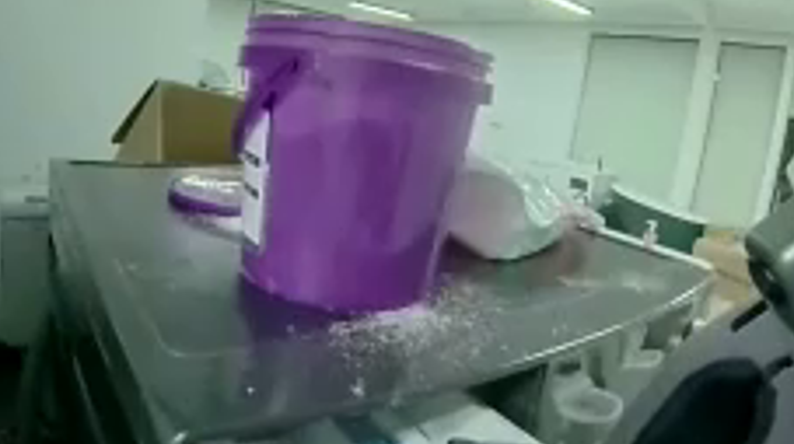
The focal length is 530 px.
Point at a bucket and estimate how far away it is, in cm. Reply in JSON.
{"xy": [351, 127], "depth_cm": 28.4}
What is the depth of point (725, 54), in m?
4.98
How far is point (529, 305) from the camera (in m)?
0.37
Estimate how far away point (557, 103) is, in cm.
614.0
